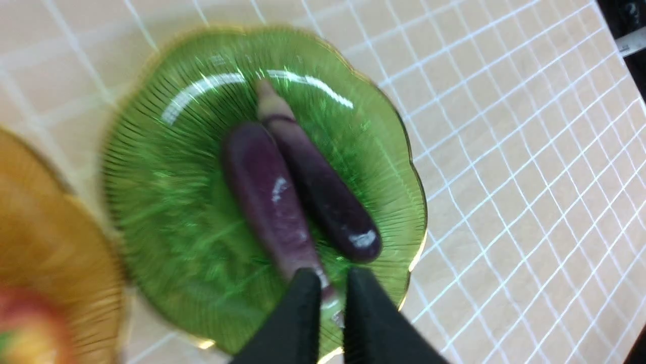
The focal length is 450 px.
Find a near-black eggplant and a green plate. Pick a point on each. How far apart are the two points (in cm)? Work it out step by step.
Near-black eggplant: at (328, 187), depth ≈ 32.9 cm
Green plate: at (176, 293), depth ≈ 29.7 cm
Gap in the image plane ≈ 12.0 cm
Depth gap = 32.9 - 29.7 = 3.2 cm
Straight-line distance = √(gap in the image plane² + depth gap²) = √(12.0² + 3.2²) = 12.4 cm
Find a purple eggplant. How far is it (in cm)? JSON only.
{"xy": [272, 202], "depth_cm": 30.7}
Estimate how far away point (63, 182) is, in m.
0.288
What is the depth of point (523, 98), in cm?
57.8
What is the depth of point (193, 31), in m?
0.355
